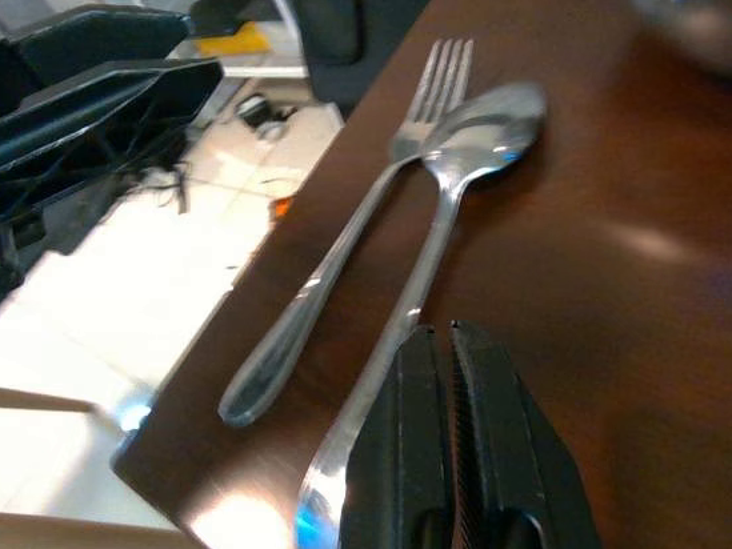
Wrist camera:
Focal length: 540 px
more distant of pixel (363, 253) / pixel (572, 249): Pixel (363, 253).
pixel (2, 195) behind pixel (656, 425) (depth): 2.4cm.
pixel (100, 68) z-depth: 13.6cm.
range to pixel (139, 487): 16.0cm.
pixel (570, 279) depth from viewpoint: 14.4cm.
